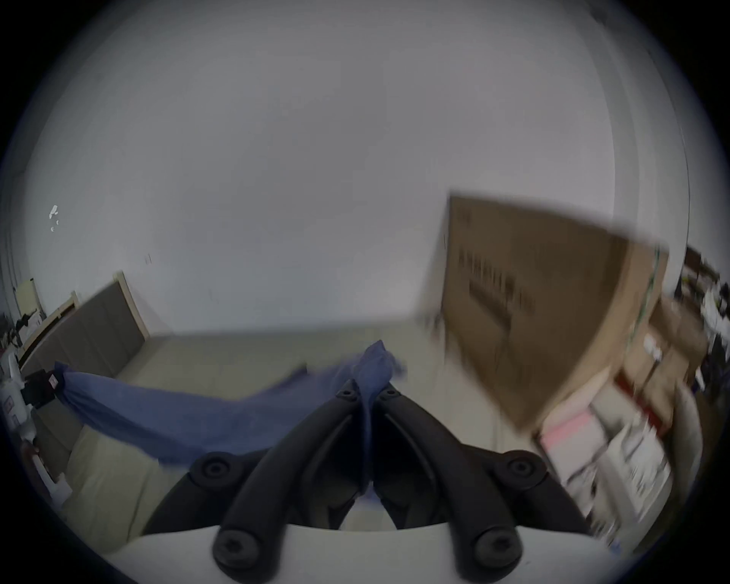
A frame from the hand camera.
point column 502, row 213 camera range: 16.3 inches.
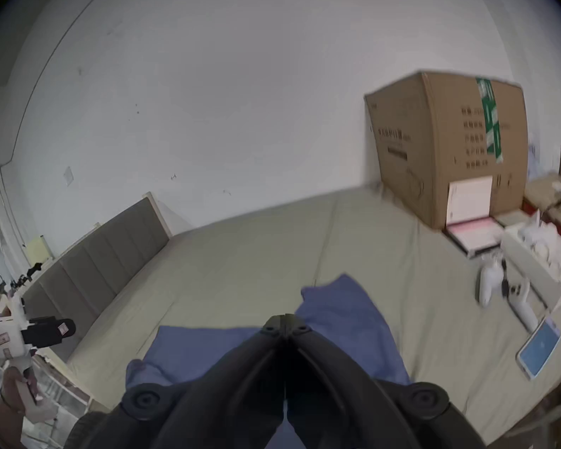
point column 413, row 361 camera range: 9.9 inches.
